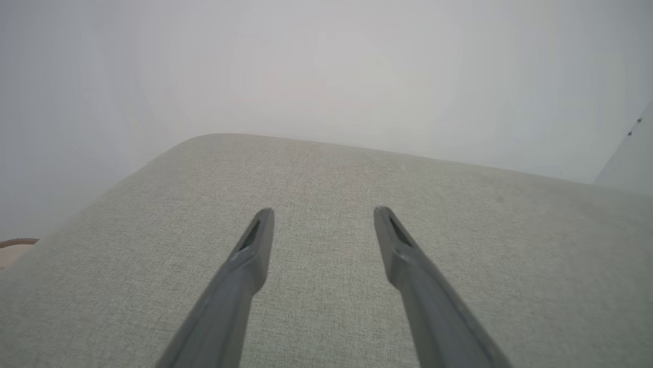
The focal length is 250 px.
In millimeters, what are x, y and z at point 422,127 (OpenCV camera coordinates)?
(242, -122, 636)

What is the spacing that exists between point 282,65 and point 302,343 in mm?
563

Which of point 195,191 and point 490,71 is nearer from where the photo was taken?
point 195,191

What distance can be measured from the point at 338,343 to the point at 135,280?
18.2cm

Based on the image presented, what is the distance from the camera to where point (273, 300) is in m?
0.208

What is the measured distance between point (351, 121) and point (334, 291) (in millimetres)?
490

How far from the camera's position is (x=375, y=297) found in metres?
0.218

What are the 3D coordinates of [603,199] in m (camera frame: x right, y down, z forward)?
(0.473, 0.042, 0.407)

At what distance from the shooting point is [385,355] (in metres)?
0.184

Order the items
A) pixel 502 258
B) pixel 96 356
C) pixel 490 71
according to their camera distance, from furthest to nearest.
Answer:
pixel 490 71
pixel 502 258
pixel 96 356

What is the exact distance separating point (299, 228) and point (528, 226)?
0.934 feet

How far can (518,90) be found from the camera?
57.2 cm

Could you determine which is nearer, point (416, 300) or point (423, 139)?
point (416, 300)

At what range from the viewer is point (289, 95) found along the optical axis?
0.623 metres

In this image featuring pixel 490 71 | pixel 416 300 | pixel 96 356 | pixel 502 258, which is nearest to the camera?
pixel 416 300

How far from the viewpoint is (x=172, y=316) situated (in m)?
0.192

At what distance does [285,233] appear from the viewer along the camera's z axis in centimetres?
26.9

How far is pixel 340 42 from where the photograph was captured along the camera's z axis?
0.554 metres

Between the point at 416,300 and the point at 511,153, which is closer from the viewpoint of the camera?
the point at 416,300

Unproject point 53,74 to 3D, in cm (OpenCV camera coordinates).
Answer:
(-63.9, -23.7, 55.5)

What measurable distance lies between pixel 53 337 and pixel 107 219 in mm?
138

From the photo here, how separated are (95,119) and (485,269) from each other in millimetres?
915

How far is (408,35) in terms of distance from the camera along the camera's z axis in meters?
0.535
